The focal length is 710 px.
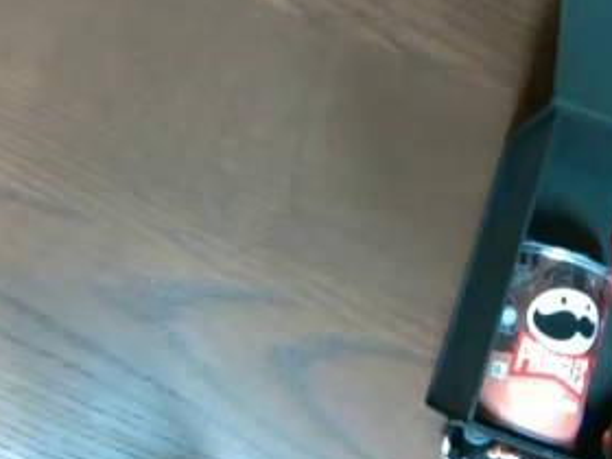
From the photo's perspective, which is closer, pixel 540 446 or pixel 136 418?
pixel 540 446

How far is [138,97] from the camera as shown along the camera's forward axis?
1.523 feet

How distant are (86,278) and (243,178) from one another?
0.119 meters

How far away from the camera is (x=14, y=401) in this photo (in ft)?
1.438

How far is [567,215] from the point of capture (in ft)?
1.532

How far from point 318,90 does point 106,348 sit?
215 millimetres

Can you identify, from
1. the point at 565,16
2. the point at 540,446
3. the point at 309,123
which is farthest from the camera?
the point at 309,123

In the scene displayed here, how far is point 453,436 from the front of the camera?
17.25 inches

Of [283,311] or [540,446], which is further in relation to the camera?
[283,311]

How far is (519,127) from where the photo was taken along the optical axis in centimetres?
45.5

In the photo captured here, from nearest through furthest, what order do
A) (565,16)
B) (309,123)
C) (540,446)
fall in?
(540,446), (565,16), (309,123)

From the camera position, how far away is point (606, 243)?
46.6cm

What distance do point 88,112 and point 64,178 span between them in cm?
4.6

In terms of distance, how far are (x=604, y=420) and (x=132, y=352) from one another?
29.3cm

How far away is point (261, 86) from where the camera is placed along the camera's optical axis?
0.469 meters

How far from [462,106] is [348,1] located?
106 millimetres

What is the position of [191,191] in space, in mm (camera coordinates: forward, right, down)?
(459, -75, -25)

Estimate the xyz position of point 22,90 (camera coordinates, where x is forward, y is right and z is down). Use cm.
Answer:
(46.1, -19.0, -9.3)

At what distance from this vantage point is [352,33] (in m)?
0.477

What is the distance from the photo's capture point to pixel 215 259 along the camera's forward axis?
45.5 centimetres

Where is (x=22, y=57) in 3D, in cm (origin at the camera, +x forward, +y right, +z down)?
(46.3, -19.2, -11.6)

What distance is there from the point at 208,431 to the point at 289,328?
0.079m

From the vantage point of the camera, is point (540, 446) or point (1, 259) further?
point (1, 259)
